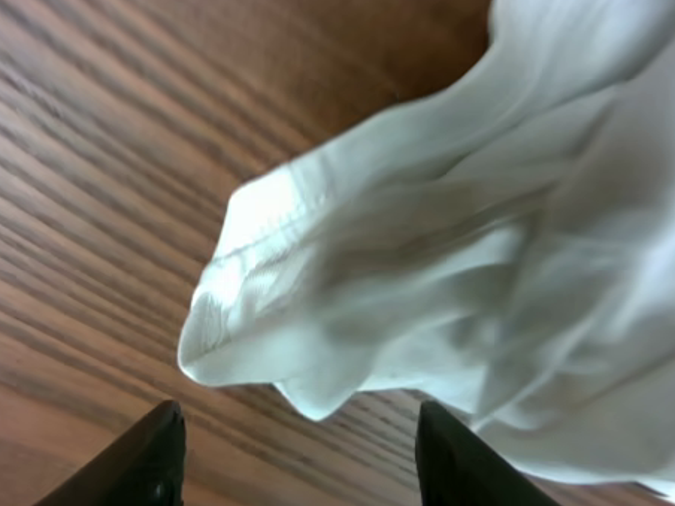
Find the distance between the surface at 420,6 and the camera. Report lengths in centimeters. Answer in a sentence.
The z-distance from the camera to the surface at 420,6 is 9.8 centimeters.

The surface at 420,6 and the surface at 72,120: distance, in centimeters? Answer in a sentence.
In the real scene, the surface at 420,6 and the surface at 72,120 are separated by 7.7 centimeters, point to point.

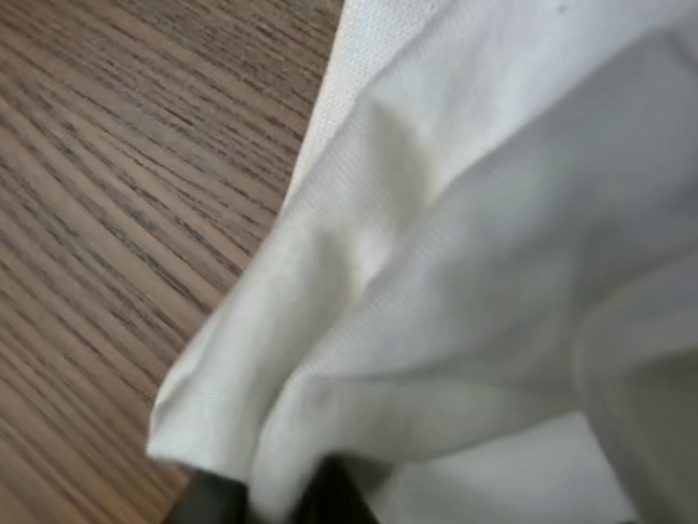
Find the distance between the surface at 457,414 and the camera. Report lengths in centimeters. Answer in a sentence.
The z-distance from the camera to the surface at 457,414 is 10.2 centimeters.

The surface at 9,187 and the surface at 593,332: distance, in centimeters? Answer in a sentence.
In the real scene, the surface at 9,187 and the surface at 593,332 are separated by 11.1 centimeters, point to point.

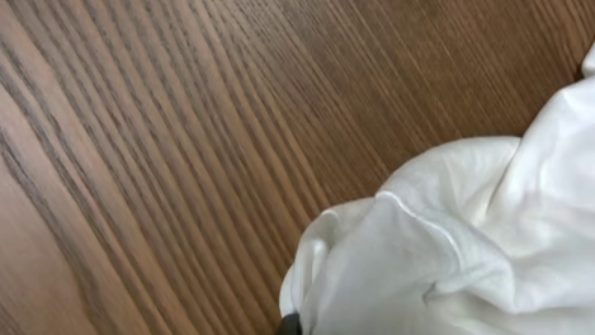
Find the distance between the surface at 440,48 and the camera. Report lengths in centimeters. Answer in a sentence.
The z-distance from the camera to the surface at 440,48 is 17.9 centimeters.

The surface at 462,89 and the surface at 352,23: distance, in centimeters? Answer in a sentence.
In the real scene, the surface at 462,89 and the surface at 352,23 are separated by 5.6 centimeters, point to point.

